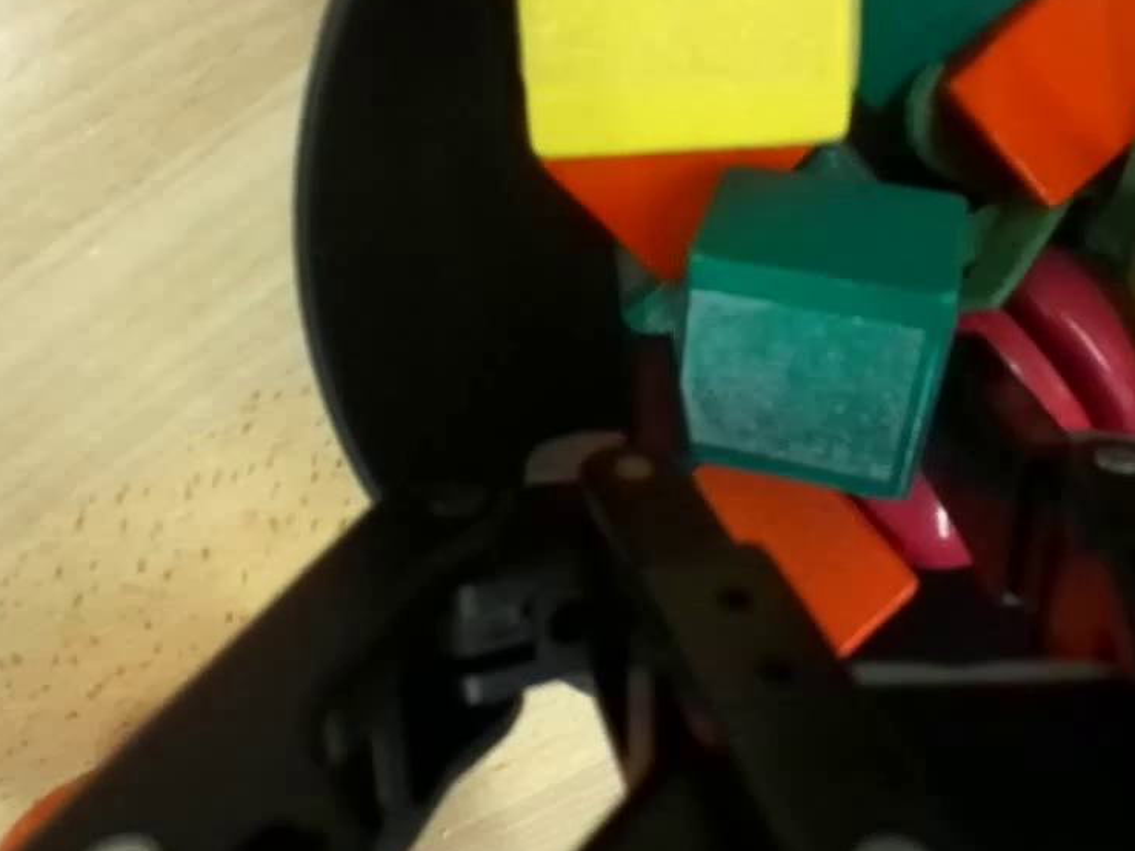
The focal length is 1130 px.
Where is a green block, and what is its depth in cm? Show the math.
Location: (832, 254)
Opposite edges: (688, 299), (947, 352)
Apparent span = √((947 − 688)² + (352 − 299)²) = 264 px
Real span ≈ 3.2 cm
Depth = focal length × real span ÷ apparent span = 1130 × 3.2 ÷ 264 = 13.7 cm
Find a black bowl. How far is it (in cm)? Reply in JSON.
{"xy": [477, 254], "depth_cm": 16.6}
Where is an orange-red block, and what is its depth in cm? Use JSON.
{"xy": [1057, 85], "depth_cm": 15.4}
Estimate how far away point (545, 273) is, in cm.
17.9
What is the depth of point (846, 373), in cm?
14.1
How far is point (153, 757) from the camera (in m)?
0.083
